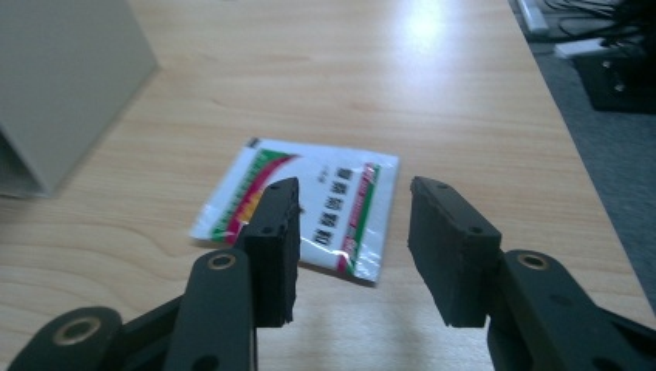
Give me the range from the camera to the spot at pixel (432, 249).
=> Looks like 87 millimetres.
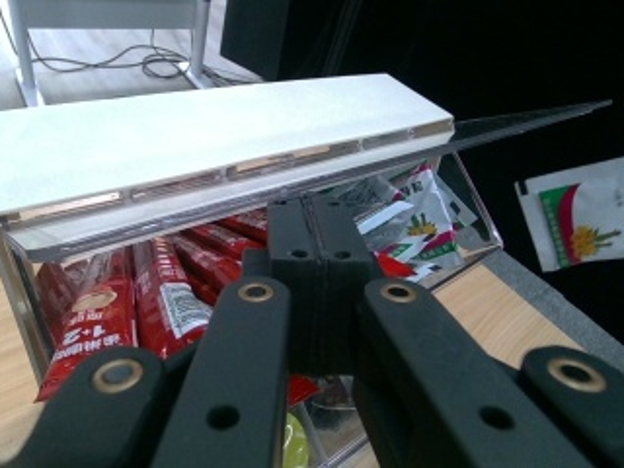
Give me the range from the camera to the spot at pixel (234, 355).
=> Looks like 62 millimetres.
